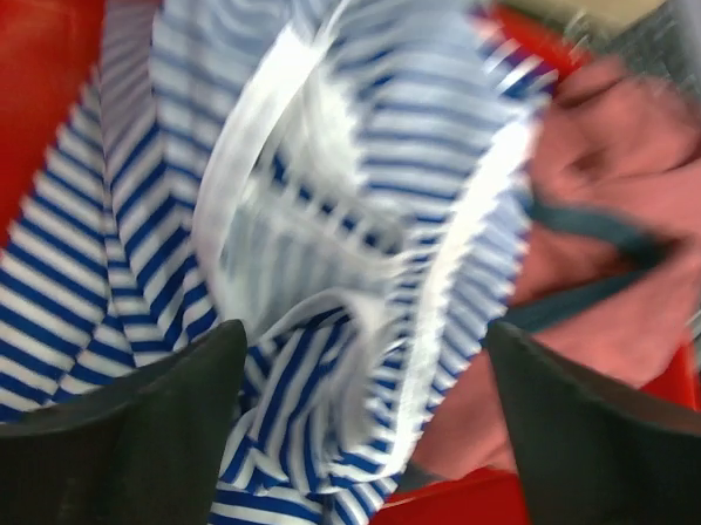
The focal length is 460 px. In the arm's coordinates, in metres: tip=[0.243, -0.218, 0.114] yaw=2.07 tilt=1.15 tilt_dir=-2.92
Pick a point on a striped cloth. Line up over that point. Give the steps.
Striped cloth: at (106, 292)
Where the gripper would land: (370, 335)
Error right in the image ≈ -0.075 m
Error up in the image ≈ 0.015 m
Image right, in the arm's axes = (cos(yaw), sin(yaw)) = (cos(2.07), sin(2.07)) = (-0.479, 0.878)
Image up, in the arm's axes = (-sin(yaw), cos(yaw)) = (-0.878, -0.479)
Move = error right * image right + error up * image up = -0.075 * (-0.479, 0.878) + 0.015 * (-0.878, -0.479) = (0.023, -0.073) m
Target = tip + move = (0.243, -0.218) + (0.023, -0.073) = (0.266, -0.291) m
Length of the move = sqrt(0.023^2 + (-0.073)^2) = 0.077 m
Lined up already (within 0.02 m)? 0.077 >= 0.02, so no
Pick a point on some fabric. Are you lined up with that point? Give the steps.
Fabric: at (628, 149)
Where the gripper would land: (370, 335)
Error right in the image ≈ 0.151 m
Error up in the image ≈ 0.106 m
Image right, in the arm's axes = (cos(yaw), sin(yaw)) = (cos(2.07), sin(2.07)) = (-0.479, 0.878)
Image up, in the arm's axes = (-sin(yaw), cos(yaw)) = (-0.878, -0.479)
Move = error right * image right + error up * image up = 0.151 * (-0.479, 0.878) + 0.106 * (-0.878, -0.479) = (-0.165, 0.082) m
Target = tip + move = (0.243, -0.218) + (-0.165, 0.082) = (0.078, -0.136) m
Length of the move = sqrt((-0.165)^2 + 0.082^2) = 0.184 m
Lined up (within 0.02 m)? 0.184 >= 0.02, so no
